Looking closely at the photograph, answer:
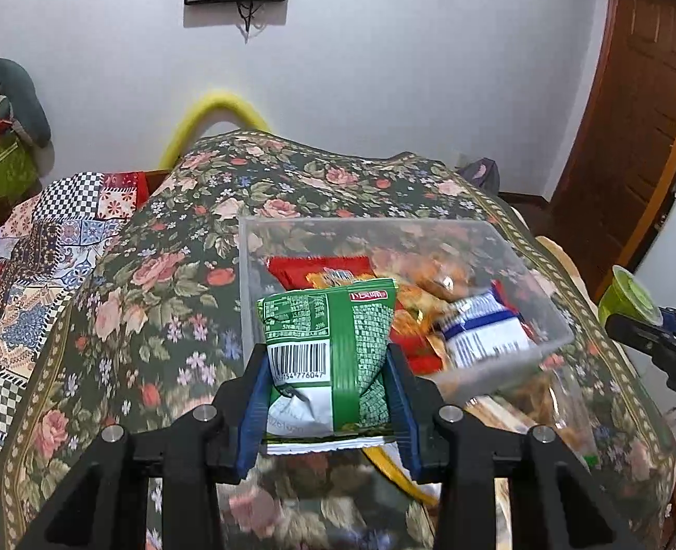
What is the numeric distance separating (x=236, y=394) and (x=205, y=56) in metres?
1.373

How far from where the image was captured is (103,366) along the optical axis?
234 millimetres

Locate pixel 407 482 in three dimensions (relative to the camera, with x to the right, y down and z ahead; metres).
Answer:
(0.044, 0.131, 0.169)

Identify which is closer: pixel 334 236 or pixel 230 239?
pixel 334 236

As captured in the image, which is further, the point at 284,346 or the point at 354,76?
the point at 354,76

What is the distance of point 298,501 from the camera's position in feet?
0.554

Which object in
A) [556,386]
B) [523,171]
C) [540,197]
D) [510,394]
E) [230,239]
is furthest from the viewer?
[540,197]

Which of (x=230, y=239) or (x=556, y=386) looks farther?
(x=230, y=239)

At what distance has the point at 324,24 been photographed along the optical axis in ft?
3.322

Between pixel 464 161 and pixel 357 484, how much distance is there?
1814mm

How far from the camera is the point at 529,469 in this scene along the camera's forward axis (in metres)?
0.056

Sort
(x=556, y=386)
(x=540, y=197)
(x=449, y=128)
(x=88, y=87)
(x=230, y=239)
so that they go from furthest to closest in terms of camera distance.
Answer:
(x=540, y=197) > (x=449, y=128) > (x=88, y=87) > (x=230, y=239) > (x=556, y=386)

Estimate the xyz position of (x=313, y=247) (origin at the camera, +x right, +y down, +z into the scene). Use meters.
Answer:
(-0.021, -0.024, 0.277)

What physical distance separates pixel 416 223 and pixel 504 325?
12.2cm

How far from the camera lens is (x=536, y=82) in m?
1.341

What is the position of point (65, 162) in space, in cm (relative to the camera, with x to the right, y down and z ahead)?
(-129.5, -53.1, 103.7)

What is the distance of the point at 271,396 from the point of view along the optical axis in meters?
0.101

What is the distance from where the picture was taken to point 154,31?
2.720ft

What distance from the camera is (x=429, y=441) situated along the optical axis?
0.226ft

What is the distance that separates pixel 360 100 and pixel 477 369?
1.400 m

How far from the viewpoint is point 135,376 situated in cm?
20.6

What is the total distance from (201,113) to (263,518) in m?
1.384

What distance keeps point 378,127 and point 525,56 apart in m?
0.993
